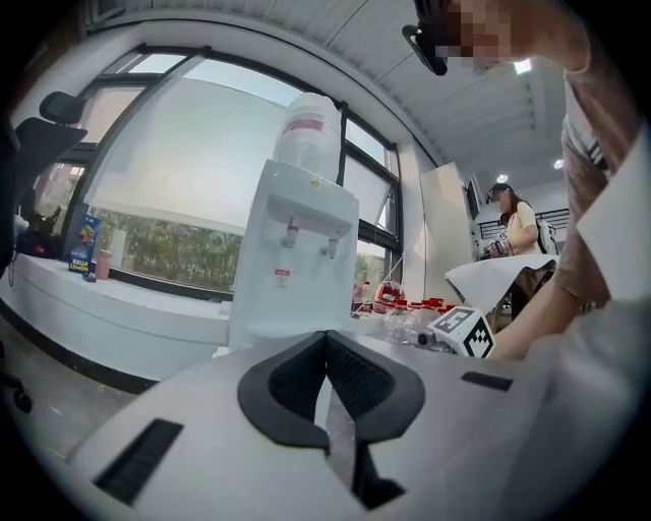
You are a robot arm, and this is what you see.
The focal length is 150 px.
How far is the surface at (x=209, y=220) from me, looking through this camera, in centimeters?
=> approx. 72.8 centimeters
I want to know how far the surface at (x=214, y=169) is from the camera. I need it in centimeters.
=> approx. 73.8 centimeters
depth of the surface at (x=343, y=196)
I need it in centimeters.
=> approx. 41.6 centimeters
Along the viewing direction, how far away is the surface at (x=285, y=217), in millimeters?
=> approx. 346 millimeters
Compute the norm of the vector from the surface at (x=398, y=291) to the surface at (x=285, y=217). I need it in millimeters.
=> approx. 1088 millimeters
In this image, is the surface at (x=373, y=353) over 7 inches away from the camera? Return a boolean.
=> false
